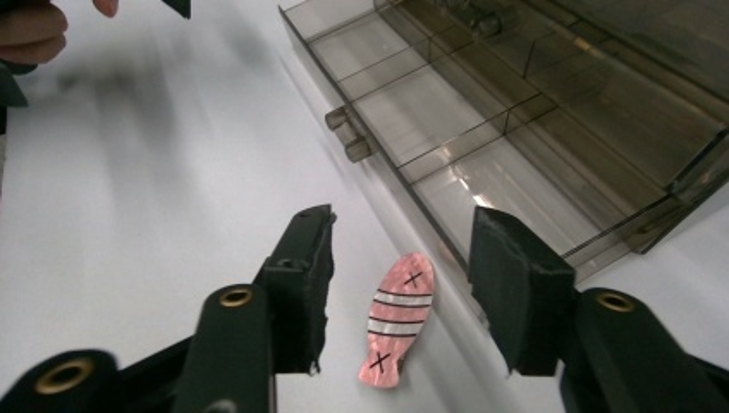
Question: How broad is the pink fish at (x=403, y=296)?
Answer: approx. 2.0 cm

